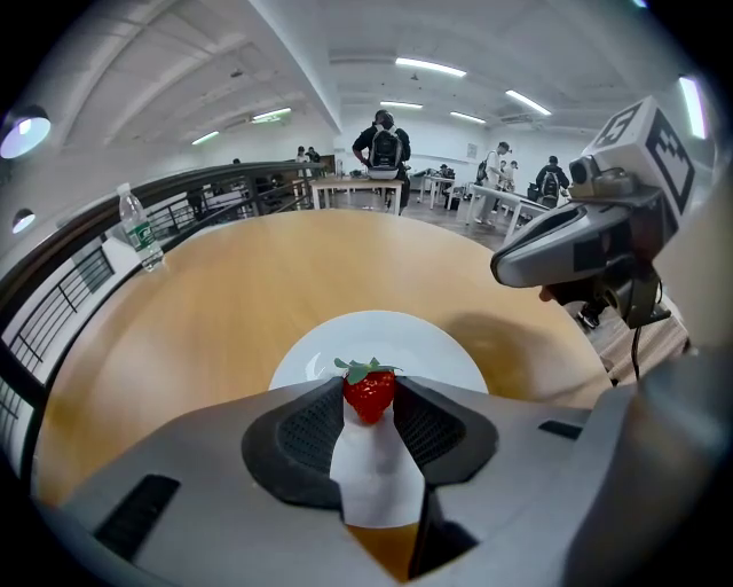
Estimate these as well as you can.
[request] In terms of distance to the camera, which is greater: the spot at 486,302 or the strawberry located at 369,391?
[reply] Probably the spot at 486,302.
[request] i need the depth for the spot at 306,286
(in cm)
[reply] I'd estimate 21.5 centimeters.
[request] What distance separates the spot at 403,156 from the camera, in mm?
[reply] Estimated at 1759 millimeters.
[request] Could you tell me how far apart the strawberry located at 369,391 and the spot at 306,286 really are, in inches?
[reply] Estimated: 6.3 inches.
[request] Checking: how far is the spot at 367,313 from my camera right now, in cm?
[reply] Its depth is about 16.6 centimeters.
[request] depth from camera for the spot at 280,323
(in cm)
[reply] Somewhere near 16.6 centimeters.
